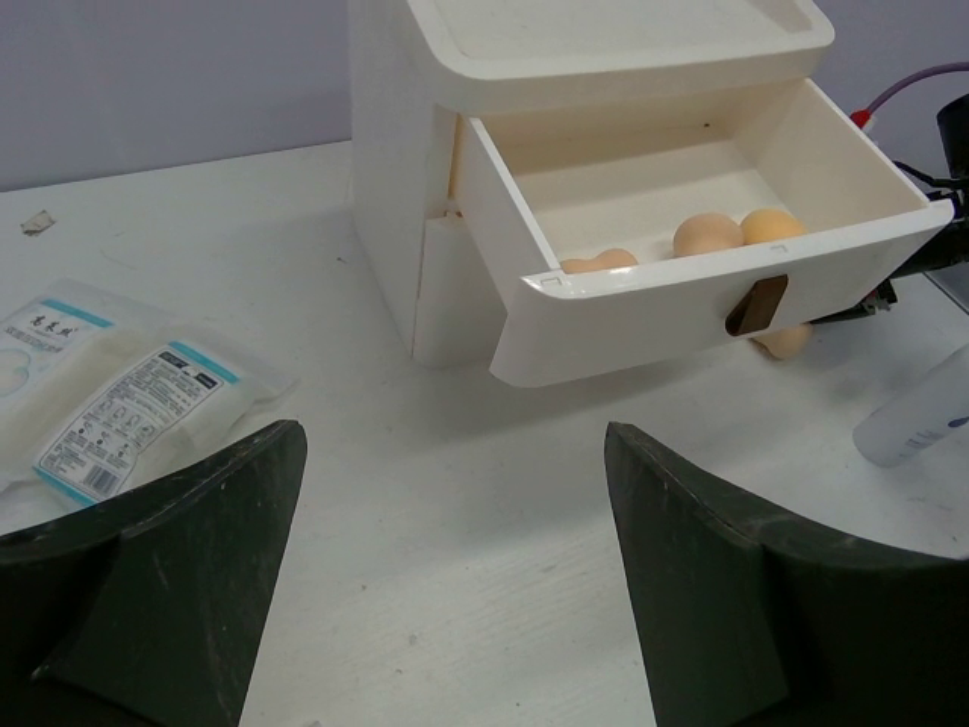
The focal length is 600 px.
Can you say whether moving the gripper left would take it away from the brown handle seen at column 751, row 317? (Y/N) Y
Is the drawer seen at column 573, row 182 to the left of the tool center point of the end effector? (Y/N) N
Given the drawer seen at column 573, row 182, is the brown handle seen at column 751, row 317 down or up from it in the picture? down
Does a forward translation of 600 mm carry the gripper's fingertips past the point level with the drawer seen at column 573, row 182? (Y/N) Y
